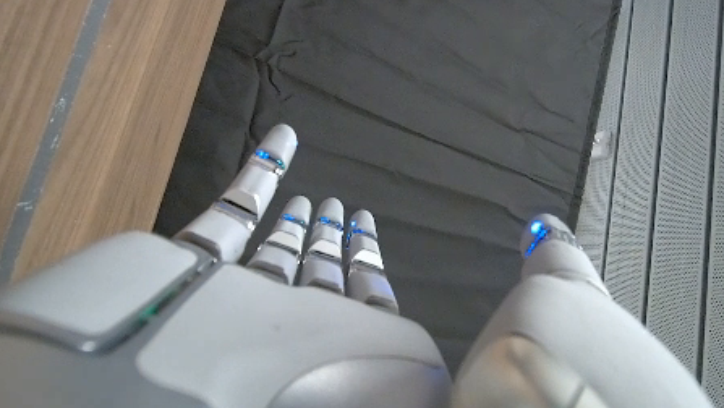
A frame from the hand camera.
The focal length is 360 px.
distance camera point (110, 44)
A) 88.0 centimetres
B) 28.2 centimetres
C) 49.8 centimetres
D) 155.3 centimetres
B) 28.2 centimetres
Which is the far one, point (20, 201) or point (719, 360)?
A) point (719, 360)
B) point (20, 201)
A) point (719, 360)
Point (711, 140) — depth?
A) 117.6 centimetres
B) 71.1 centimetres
A) 117.6 centimetres
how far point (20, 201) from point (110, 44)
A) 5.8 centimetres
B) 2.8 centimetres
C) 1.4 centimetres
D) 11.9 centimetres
D) 11.9 centimetres
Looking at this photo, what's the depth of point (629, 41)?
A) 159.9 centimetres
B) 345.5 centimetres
A) 159.9 centimetres
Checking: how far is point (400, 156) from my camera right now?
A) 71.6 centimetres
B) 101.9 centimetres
A) 71.6 centimetres
